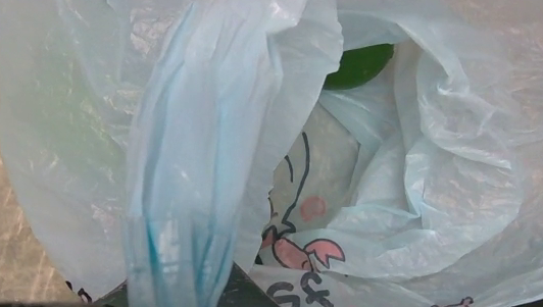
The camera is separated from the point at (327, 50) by 16 cm.
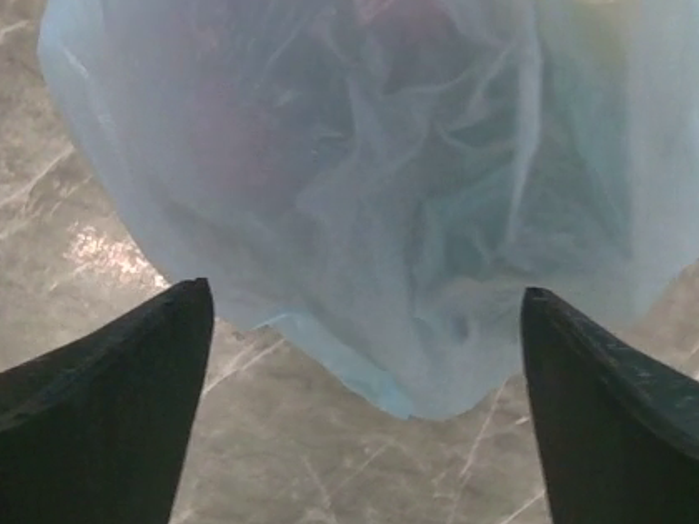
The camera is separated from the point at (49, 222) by 27 cm.
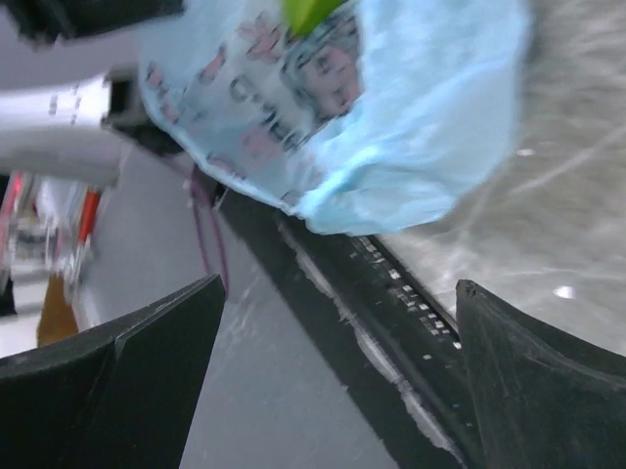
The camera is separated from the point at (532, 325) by 9 cm.
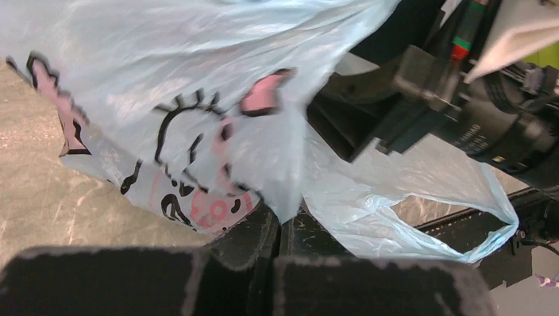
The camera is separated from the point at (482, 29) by 14 cm.
